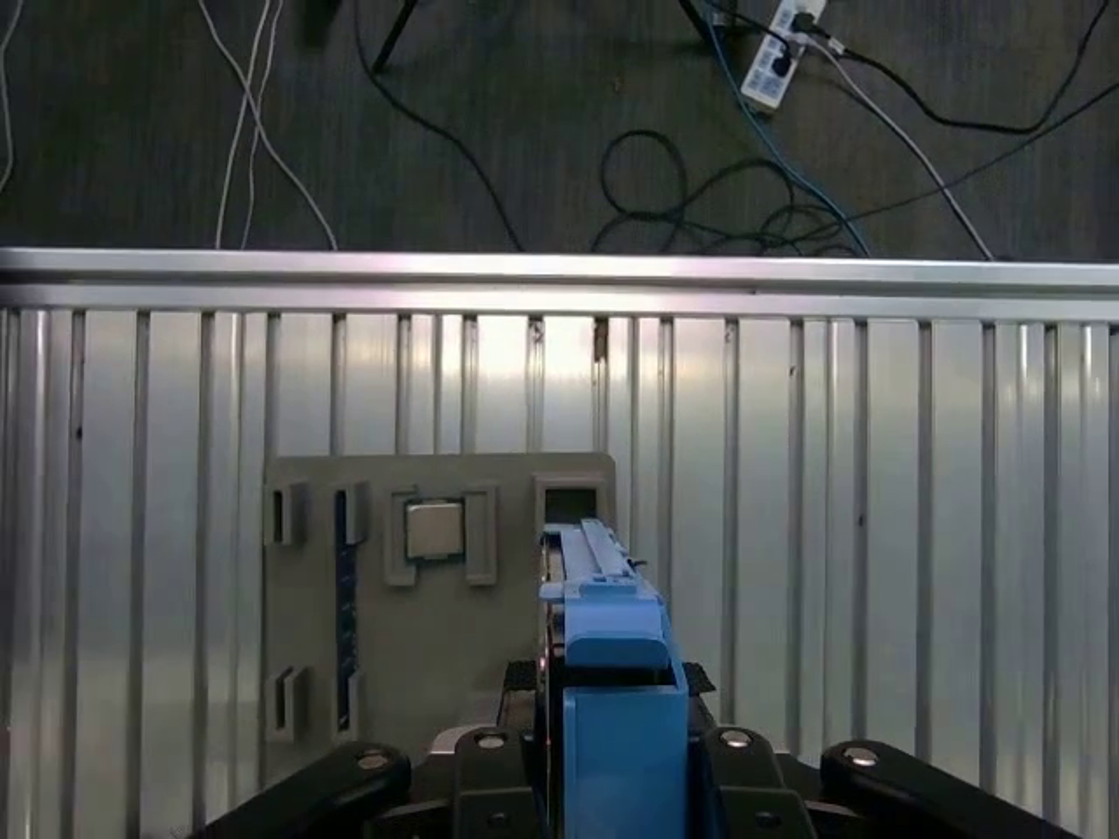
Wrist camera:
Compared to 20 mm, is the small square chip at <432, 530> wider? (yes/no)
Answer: Yes.
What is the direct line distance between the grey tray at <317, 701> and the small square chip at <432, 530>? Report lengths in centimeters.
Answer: 12.3
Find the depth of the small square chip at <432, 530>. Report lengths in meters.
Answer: 0.401
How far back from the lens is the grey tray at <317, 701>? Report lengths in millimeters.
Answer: 405
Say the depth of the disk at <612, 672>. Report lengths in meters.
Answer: 0.124
